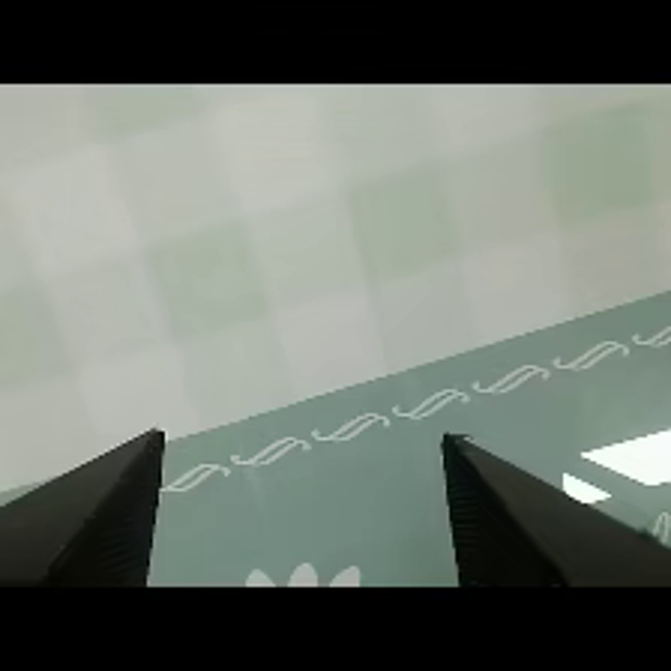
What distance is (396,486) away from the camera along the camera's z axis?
308 mm

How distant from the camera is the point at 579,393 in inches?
12.03

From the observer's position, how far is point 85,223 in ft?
0.847

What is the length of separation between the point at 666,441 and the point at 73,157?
0.272 meters

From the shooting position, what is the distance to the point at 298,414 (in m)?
0.292

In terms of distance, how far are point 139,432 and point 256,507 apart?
59 mm

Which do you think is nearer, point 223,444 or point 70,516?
point 70,516

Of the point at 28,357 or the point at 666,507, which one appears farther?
the point at 666,507

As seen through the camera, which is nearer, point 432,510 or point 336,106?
point 336,106

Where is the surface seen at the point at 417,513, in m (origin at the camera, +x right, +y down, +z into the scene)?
(0.046, 0.073, 0.314)

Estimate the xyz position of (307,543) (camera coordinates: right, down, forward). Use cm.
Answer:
(-0.2, 8.5, 31.1)

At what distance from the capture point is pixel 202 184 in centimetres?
25.9

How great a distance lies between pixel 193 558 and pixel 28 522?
23.5 cm

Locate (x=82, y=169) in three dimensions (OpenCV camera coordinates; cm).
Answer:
(-8.1, -6.2, 25.2)

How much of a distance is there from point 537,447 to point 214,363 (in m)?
0.144

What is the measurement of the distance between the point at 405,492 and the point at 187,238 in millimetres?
142

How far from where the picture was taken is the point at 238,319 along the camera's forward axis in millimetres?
276

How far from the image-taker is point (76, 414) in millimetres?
280

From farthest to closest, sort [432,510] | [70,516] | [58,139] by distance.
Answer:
[432,510]
[58,139]
[70,516]

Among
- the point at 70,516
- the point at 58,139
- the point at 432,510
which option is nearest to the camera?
the point at 70,516

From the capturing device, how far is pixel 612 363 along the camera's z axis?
0.995ft

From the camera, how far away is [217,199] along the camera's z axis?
0.857 ft

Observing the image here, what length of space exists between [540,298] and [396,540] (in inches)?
4.78
